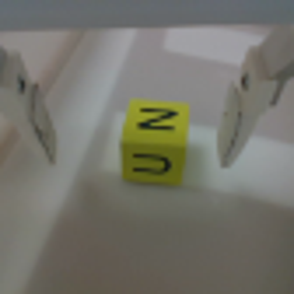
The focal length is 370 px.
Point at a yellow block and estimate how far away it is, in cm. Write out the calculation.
Location: (155, 138)
Edges: (151, 178), (158, 102)
Span in the image = √((158 - 151)² + (178 - 102)²) = 76 px
Physical span ≈ 4.5 cm
Distance = focal length × physical span / span in the image = 370 × 4.5 / 76 = 21.9 cm
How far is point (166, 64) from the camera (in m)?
0.29
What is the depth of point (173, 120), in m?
0.21
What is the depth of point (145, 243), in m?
0.20
